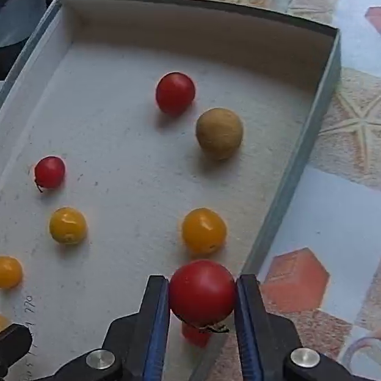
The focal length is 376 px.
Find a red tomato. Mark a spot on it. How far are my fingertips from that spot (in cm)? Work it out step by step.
Where the fingertips would meet: at (202, 297), depth ≈ 12.9 cm
Red tomato: at (201, 291), depth ≈ 11.2 cm
Ahead = object depth - fingertip depth = 11.2 - 12.9 = -1.7 cm
Right of the fingertips ≈ 0.0 cm
Down from the fingertips ≈ -0.7 cm
Distance = √(ahead² + right² + down²) = √((-1.7)² + 0.0² + (-0.7)²) = 1.8 cm
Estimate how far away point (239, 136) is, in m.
0.18
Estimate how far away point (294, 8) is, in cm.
21.1
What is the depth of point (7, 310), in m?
0.22
